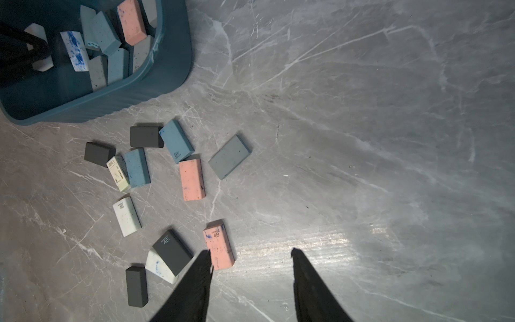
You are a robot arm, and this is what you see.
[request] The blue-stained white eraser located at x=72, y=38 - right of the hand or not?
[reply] no
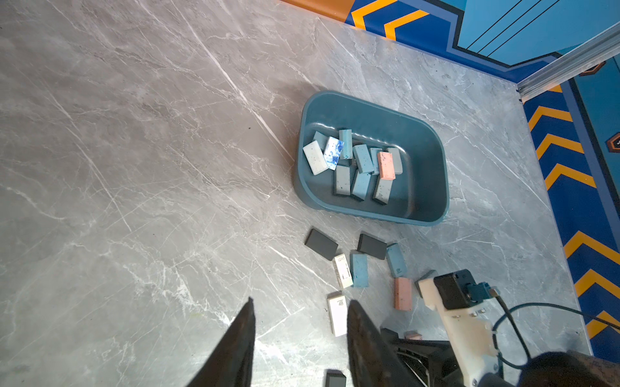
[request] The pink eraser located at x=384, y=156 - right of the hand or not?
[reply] yes
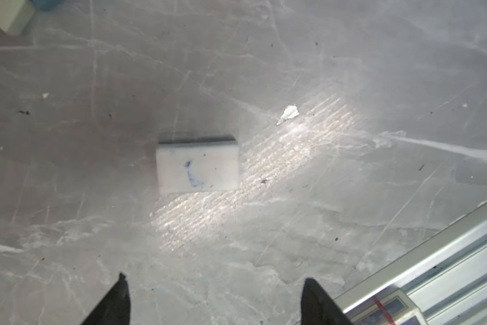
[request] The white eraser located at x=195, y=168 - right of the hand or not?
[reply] no
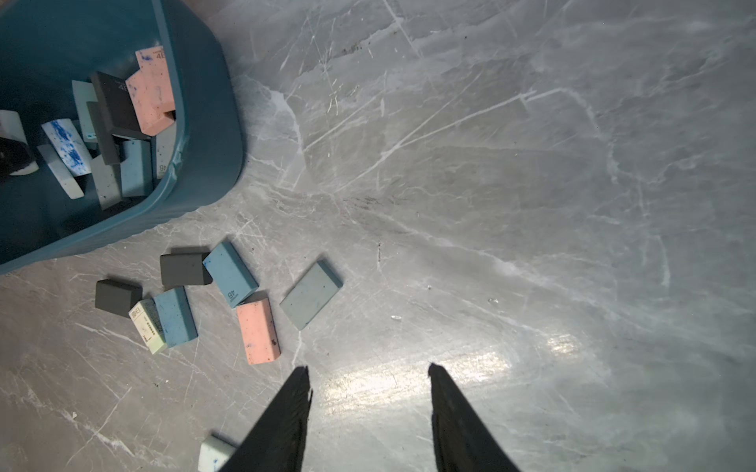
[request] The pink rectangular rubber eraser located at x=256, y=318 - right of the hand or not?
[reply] no
